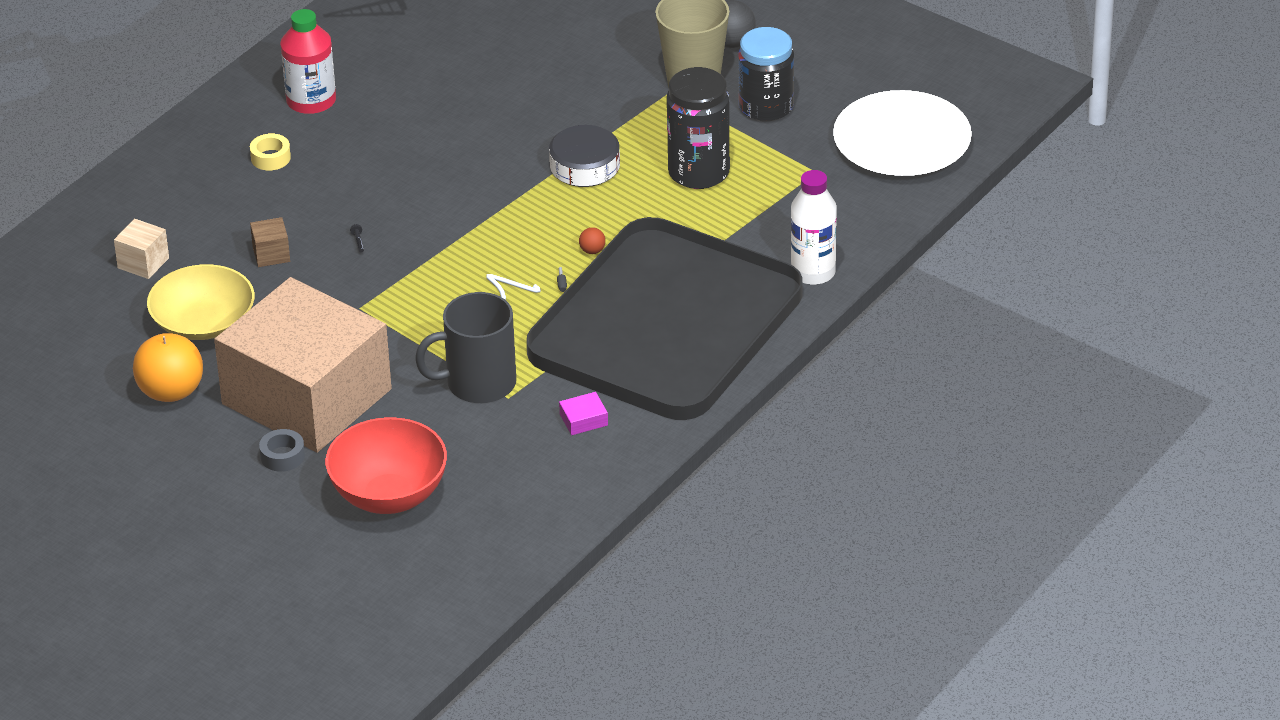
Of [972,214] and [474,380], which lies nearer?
[474,380]

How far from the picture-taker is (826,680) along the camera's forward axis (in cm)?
557.6

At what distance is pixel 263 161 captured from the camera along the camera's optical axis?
4.971 meters

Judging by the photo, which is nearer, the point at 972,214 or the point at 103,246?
the point at 103,246

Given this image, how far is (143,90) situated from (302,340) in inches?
82.28

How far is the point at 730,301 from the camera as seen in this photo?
477.2cm

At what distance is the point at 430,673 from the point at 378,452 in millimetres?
335

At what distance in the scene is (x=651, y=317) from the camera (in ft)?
15.597

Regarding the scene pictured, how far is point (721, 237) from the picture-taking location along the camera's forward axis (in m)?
4.865

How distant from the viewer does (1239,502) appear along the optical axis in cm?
582.1

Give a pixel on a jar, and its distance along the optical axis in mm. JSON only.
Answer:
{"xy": [766, 74], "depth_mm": 4975}

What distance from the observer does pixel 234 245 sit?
487.4cm

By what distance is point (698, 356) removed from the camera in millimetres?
4701

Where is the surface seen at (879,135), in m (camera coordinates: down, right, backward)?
(-0.273, 0.292, -4.998)

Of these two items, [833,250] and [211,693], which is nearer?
[211,693]

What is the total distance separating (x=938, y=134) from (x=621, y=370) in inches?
22.53

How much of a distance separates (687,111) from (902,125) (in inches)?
12.12

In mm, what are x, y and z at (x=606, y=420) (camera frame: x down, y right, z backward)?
(68, -38, -4615)
